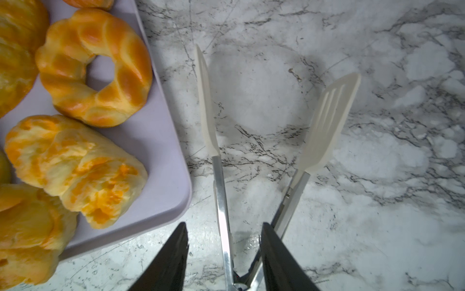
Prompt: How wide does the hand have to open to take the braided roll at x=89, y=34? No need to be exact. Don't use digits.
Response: four inches

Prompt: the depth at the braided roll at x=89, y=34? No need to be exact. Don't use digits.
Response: six inches

